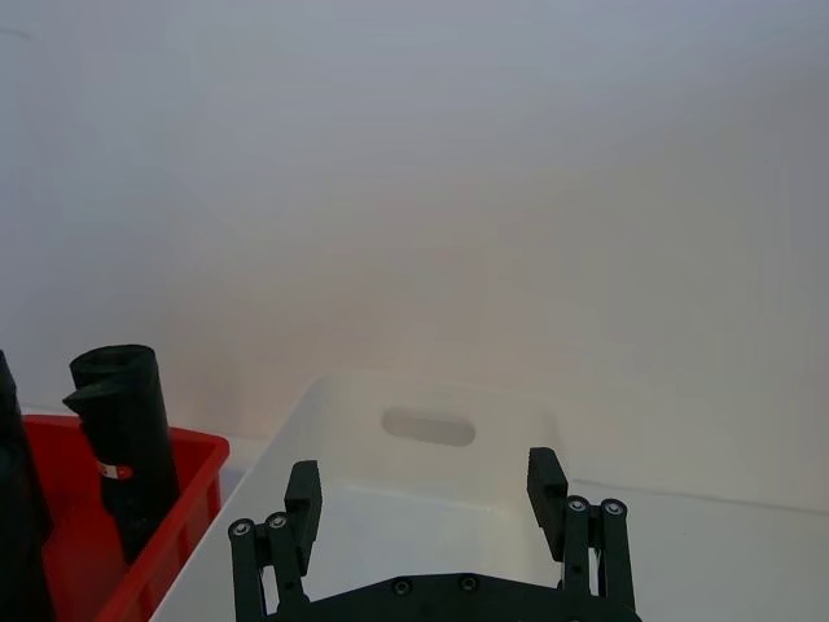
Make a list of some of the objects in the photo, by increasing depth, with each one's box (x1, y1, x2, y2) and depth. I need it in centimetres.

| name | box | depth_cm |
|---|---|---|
| black plastic bag roll | [63, 345, 179, 562] | 30.3 |
| red plastic bin | [25, 415, 229, 622] | 35.6 |
| white plastic bin | [174, 372, 561, 622] | 43.9 |

